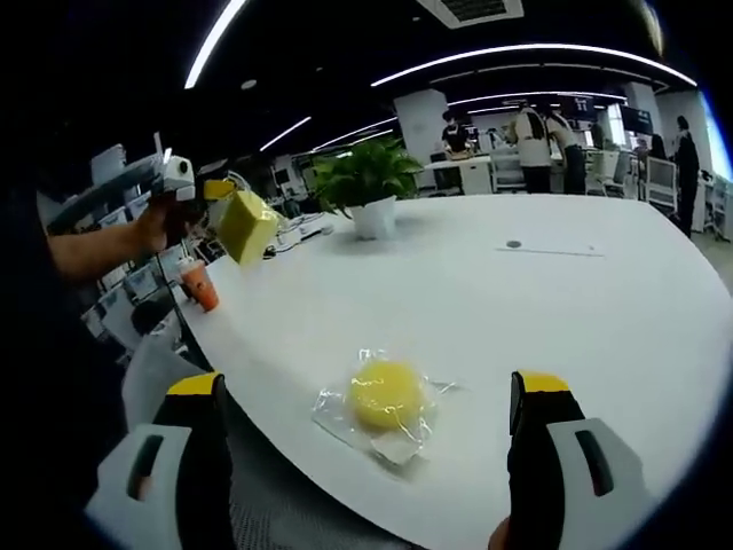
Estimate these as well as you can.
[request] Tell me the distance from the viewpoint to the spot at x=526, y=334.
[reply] About 281 mm from the camera.
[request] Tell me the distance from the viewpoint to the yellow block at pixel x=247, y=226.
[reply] About 289 mm from the camera.
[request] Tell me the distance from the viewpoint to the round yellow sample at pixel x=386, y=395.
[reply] About 228 mm from the camera.
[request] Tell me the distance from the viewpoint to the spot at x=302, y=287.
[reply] About 638 mm from the camera.
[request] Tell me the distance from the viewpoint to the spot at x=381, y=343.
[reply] About 364 mm from the camera.
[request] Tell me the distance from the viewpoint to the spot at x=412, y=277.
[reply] About 521 mm from the camera.
